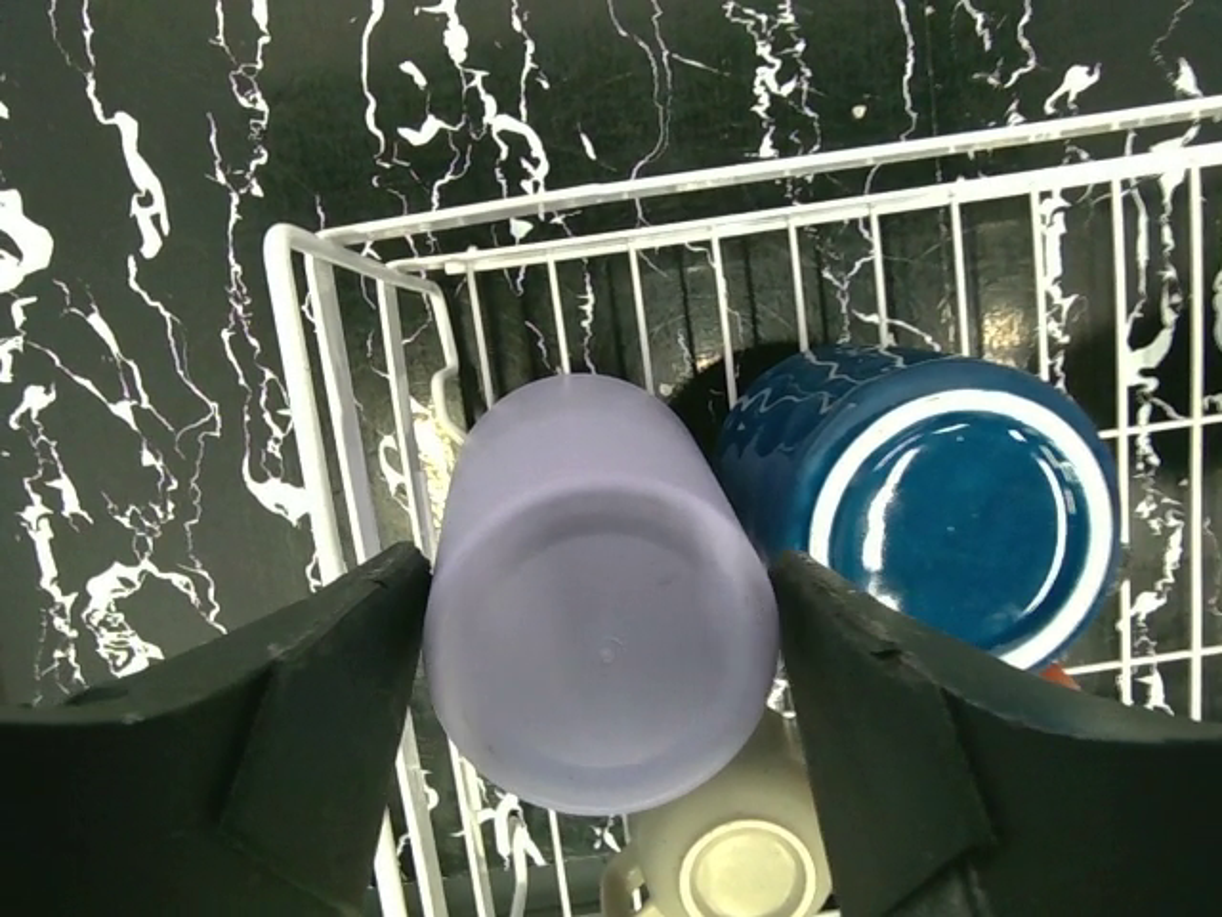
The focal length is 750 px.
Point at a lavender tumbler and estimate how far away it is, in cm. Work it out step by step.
Pixel: (600, 625)
Edge pixels: (437, 568), (775, 628)
Apparent size = √((775 − 437)² + (628 − 568)²) = 343 px
Real size ≈ 6.0 cm
Distance = focal length × real size / apparent size = 750 × 6.0 / 343 = 13.1 cm
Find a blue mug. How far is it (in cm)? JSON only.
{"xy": [948, 482], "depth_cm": 16.8}
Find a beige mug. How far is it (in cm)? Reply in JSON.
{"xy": [732, 849], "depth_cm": 21.2}
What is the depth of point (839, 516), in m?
0.166
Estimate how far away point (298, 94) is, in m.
0.273
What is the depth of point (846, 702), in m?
0.108
